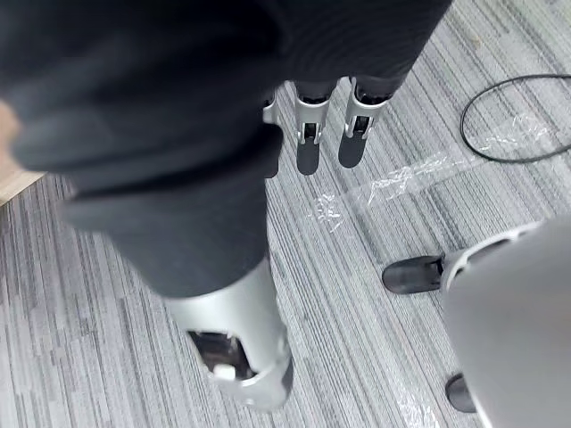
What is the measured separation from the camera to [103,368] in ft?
2.635

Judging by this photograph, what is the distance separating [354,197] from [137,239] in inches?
22.67

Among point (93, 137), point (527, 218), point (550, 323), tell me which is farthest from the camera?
point (527, 218)

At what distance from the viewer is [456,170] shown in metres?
0.530

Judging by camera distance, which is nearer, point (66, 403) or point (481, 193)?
point (481, 193)

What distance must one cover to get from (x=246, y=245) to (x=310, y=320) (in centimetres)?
57.6

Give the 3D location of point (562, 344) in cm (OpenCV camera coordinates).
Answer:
(12.1, 5.1, 11.2)

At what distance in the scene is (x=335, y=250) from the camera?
595 mm

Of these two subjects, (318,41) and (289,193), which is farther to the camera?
(289,193)

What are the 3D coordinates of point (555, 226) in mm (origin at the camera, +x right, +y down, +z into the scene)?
(170, 1, 162)

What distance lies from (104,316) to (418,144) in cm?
96.7

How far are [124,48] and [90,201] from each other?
0.028 metres

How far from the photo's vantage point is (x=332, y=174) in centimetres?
61.7

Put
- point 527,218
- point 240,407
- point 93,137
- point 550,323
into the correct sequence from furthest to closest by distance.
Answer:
1. point 240,407
2. point 527,218
3. point 550,323
4. point 93,137

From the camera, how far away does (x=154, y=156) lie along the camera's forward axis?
0.151 feet

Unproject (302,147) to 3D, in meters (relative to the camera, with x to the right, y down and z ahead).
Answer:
(0.016, -0.049, 0.171)

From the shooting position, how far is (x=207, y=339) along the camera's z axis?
0.236ft

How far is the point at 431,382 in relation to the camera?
505mm

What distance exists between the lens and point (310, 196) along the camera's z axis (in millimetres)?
629

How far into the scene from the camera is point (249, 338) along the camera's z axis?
0.227 feet

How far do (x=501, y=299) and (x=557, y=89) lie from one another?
1.945 feet

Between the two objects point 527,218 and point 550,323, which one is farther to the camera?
point 527,218

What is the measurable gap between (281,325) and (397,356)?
0.561m
